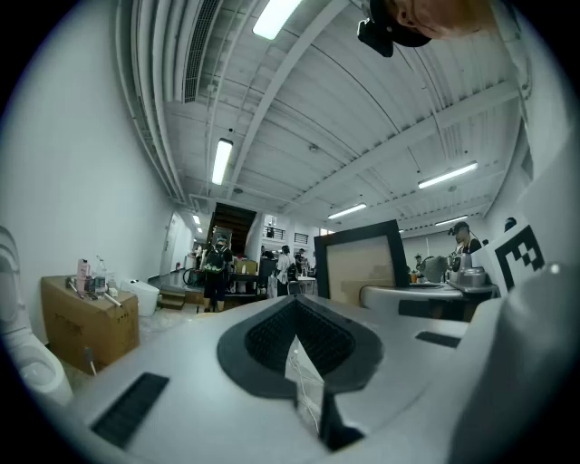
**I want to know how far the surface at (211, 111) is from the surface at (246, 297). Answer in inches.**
136.0 inches

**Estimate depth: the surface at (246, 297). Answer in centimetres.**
283.5 centimetres

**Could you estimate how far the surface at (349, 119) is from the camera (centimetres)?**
135.5 centimetres

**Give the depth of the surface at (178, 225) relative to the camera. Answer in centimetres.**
400.6 centimetres

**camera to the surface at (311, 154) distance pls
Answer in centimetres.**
202.9 centimetres

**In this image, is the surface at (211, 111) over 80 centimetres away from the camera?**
yep

